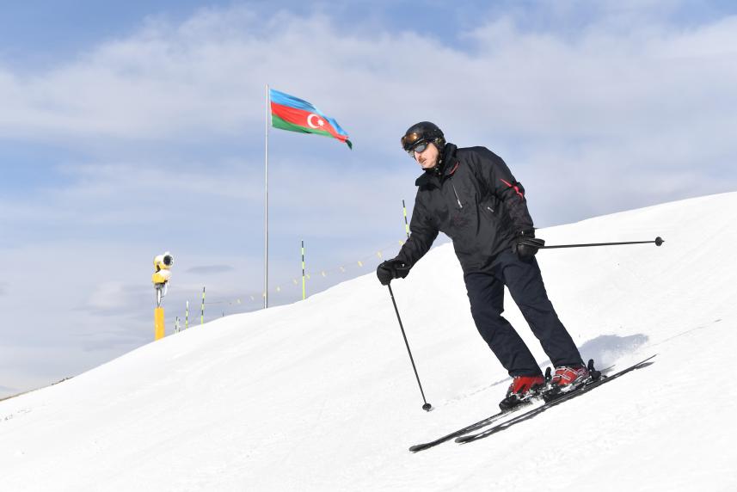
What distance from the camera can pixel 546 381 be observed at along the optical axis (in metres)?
4.45

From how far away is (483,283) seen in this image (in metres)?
4.51

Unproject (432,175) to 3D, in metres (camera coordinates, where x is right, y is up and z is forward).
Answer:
(0.42, 0.47, 4.54)

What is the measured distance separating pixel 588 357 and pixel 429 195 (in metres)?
2.03

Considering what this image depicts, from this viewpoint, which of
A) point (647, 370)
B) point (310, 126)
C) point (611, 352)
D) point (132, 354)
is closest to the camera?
point (647, 370)

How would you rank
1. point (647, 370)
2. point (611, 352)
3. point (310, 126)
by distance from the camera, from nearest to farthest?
1. point (647, 370)
2. point (611, 352)
3. point (310, 126)

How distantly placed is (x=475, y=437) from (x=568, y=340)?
3.34 ft

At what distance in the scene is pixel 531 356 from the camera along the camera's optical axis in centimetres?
454

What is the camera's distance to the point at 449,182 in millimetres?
4465

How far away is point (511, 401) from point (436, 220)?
128 cm

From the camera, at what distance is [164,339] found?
43.1 ft

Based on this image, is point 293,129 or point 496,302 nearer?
point 496,302

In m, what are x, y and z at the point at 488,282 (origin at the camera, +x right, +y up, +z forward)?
(0.79, -0.24, 4.51)

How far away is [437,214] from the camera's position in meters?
4.61

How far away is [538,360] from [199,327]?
26.9ft

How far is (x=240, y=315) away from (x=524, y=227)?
965cm

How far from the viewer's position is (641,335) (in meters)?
5.86

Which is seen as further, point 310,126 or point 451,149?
point 310,126

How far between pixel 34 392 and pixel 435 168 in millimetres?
11734

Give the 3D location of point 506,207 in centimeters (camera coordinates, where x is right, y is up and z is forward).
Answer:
(88, 24, 436)

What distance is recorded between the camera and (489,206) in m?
4.40

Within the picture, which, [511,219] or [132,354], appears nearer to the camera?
[511,219]

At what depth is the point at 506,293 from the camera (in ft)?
32.0
